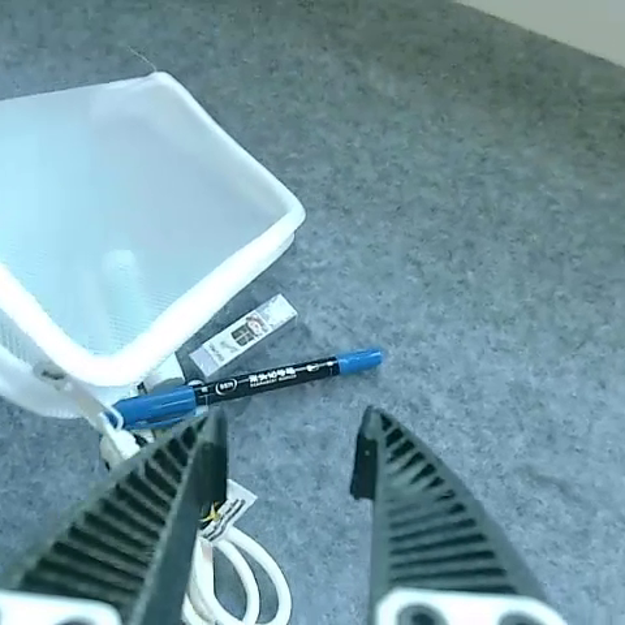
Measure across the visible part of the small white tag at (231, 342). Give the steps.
Real span ≈ 6.3 cm
Opposite edges: (192, 371), (289, 301)
Apparent span = √((289 − 192)² + (371 − 301)²) = 120 px
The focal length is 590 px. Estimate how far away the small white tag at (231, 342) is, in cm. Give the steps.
Distance from the camera = focal length × real span / apparent span = 590 × 6.3 / 120 = 31.0 cm
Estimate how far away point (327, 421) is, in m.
0.299
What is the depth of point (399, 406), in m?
0.306
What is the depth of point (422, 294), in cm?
33.7
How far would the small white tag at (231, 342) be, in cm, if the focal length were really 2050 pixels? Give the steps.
Distance from the camera = focal length × real span / apparent span = 2050 × 6.3 / 120 = 107.6 cm
